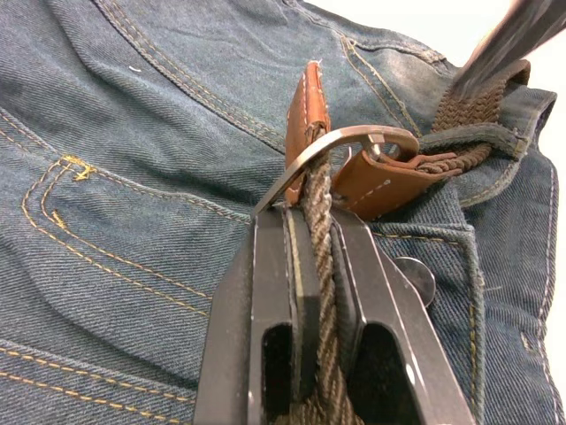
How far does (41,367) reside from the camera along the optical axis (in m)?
0.084

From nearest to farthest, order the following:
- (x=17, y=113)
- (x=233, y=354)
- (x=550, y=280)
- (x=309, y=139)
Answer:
(x=233, y=354)
(x=309, y=139)
(x=550, y=280)
(x=17, y=113)

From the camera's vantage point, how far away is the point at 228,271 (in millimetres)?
66

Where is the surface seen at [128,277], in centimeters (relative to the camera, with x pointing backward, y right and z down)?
(-9.7, -4.3, 1.8)

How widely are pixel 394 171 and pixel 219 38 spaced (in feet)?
0.610

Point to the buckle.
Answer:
[340,147]

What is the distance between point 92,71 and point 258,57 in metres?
0.101

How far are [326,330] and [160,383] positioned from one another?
0.047m

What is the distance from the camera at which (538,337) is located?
10.1cm

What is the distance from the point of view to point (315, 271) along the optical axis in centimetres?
6.3

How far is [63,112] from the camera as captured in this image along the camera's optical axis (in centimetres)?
15.7

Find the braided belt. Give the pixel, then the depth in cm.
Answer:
(320,221), 7.0 cm

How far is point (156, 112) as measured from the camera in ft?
0.531

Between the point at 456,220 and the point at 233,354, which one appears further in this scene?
the point at 456,220

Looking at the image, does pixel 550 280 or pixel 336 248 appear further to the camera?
pixel 550 280

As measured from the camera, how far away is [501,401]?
83 mm

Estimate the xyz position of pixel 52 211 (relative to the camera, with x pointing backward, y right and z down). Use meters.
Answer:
(-0.112, -0.075, 0.000)

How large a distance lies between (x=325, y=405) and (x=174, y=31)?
220 mm

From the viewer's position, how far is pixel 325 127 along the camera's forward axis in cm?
8.2
